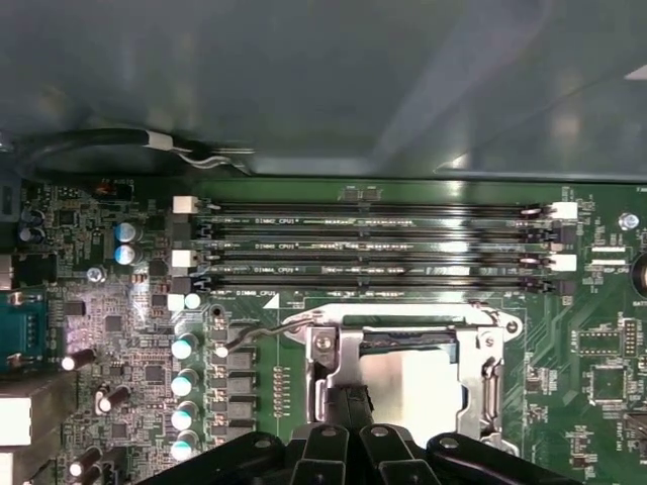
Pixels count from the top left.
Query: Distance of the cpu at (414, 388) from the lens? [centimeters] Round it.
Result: ~17 cm
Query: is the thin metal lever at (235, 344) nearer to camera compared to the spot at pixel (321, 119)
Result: No
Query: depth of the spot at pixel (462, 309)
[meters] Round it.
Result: ~0.17 m
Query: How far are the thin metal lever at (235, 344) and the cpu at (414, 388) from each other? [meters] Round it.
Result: ~0.08 m
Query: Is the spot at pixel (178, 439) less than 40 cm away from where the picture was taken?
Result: Yes
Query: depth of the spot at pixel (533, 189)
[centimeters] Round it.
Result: ~17 cm
